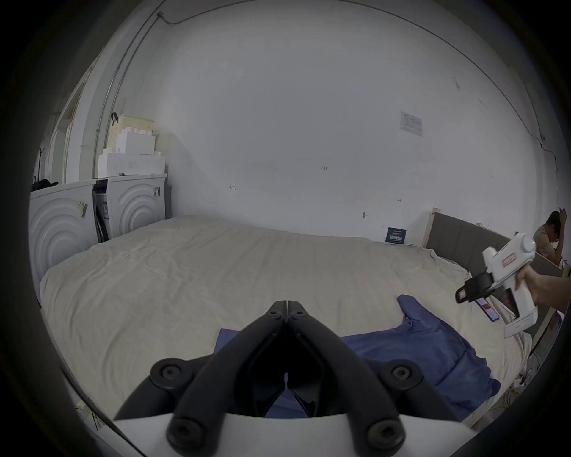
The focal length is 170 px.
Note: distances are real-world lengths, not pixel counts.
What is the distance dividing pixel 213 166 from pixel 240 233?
61.8 cm

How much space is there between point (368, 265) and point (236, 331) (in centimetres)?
63.2

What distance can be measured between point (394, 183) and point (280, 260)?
1003 millimetres

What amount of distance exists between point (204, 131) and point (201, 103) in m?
0.281

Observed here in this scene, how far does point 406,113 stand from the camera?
2.882 ft

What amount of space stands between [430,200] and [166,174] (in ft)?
7.082

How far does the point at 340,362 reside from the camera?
0.049 metres

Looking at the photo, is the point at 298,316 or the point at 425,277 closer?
the point at 298,316

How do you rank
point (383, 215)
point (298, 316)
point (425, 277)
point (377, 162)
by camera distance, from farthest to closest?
point (383, 215)
point (377, 162)
point (425, 277)
point (298, 316)

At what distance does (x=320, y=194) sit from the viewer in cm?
113.4

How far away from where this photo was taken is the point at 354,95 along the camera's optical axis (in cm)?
90.8

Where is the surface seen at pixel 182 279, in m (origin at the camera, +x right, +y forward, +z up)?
(-0.331, 0.458, -0.161)

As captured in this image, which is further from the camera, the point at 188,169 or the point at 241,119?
the point at 188,169

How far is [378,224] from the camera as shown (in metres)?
1.134

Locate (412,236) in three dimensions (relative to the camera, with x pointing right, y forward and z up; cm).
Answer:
(102.4, 111.6, -6.1)

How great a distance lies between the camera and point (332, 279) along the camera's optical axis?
58.0cm

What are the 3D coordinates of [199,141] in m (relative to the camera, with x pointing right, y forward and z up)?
(-0.696, 1.125, 0.703)

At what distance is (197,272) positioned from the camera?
0.513 m

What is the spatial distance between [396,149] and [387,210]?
466 millimetres

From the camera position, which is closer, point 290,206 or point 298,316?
point 298,316

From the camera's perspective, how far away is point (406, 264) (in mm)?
730

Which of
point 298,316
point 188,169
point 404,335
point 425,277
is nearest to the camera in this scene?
point 298,316

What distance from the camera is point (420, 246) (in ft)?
3.681
